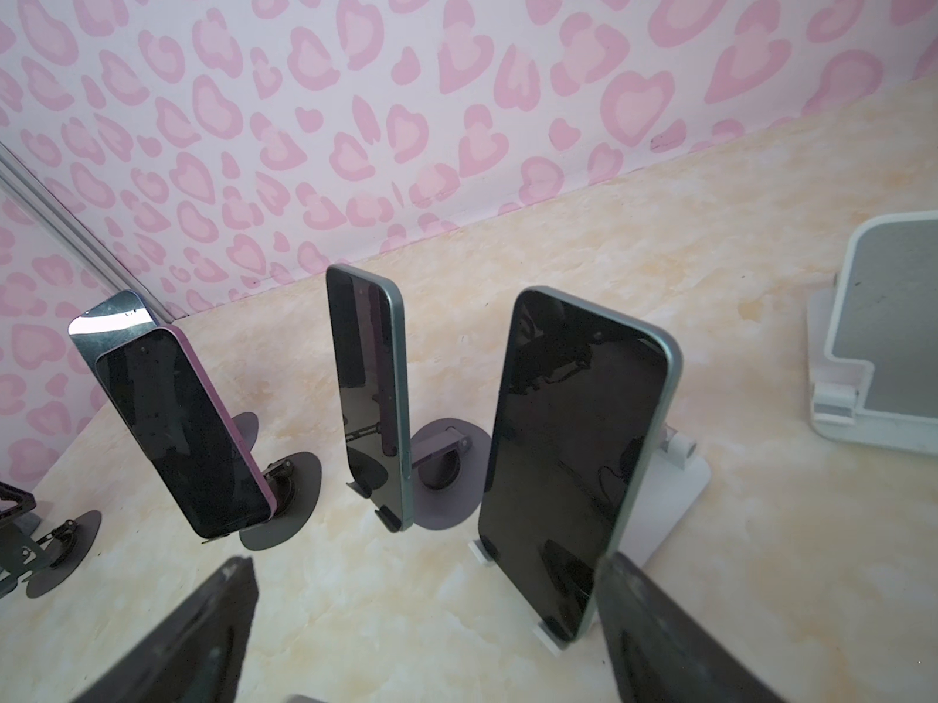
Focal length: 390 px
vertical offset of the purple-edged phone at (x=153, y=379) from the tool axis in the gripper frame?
Down by 4.6 cm.
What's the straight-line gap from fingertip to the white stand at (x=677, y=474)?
19.3 cm.
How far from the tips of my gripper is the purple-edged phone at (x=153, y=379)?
25.0 cm.
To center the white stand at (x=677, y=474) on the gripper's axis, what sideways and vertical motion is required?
Right by 14.6 cm, down by 6.9 cm.
